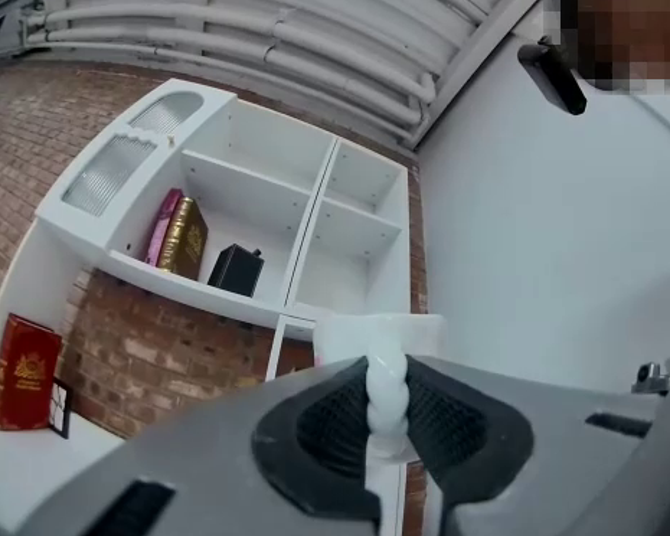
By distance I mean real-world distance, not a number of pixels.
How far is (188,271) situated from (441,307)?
91.1cm

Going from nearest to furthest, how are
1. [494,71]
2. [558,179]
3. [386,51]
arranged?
[558,179], [494,71], [386,51]

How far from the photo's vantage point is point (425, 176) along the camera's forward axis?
4.151 feet

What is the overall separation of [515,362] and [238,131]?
1241 mm

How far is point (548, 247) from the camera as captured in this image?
446mm

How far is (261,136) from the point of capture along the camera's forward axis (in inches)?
29.75

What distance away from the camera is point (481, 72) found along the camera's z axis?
0.859 m

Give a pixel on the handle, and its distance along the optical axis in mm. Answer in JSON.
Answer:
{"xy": [385, 395], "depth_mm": 103}

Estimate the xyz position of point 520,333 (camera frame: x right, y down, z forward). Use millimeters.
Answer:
(531, 207, 483)

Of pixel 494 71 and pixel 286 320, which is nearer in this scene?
pixel 286 320

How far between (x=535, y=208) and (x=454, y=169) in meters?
0.585

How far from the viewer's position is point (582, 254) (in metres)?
0.339

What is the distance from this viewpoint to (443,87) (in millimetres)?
1017

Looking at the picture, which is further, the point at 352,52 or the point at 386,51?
the point at 386,51

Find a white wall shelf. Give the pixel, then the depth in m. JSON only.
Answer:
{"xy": [278, 216], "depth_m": 0.690}

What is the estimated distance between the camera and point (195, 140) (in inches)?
21.74

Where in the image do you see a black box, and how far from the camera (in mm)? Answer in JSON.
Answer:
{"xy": [235, 271], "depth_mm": 493}

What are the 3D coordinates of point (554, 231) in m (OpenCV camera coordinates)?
(0.632, -0.099, 0.432)

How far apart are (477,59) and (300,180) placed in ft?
4.341

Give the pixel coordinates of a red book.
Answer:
[26,372]

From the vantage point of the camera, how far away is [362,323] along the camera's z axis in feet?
0.411
